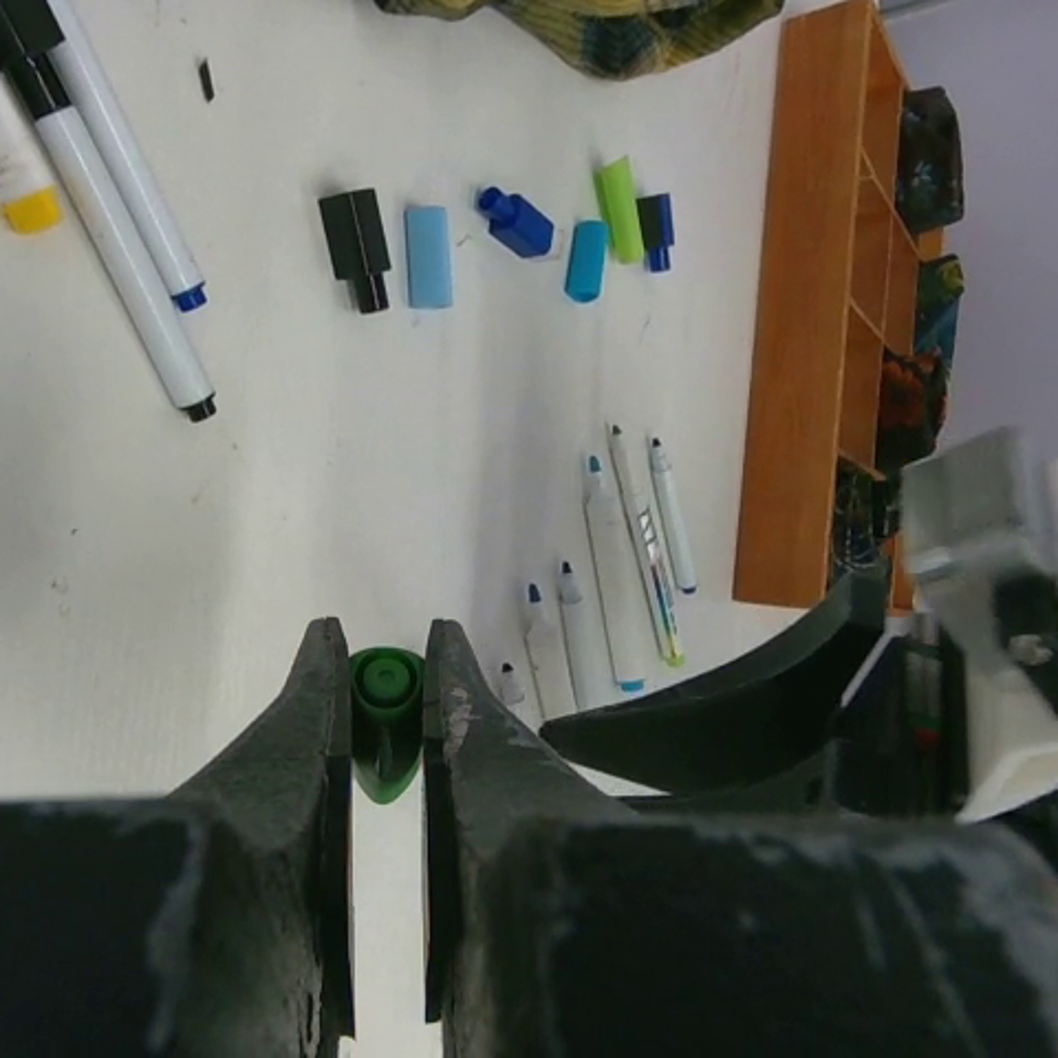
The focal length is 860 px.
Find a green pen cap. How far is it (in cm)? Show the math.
Pixel: (616, 181)
Edge pixels: (611, 164), (630, 262)
Span in pixels = sqrt((630 - 611)**2 + (262 - 164)**2) = 100 px
Physical span ~ 3.9 cm
Depth = focal length * physical span / span in pixels = 860 * 3.9 / 100 = 33.5 cm
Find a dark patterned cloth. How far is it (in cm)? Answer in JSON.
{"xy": [605, 38], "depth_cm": 32.8}
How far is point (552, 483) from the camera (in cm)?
33.9
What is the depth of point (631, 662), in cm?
39.4
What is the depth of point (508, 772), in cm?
8.4
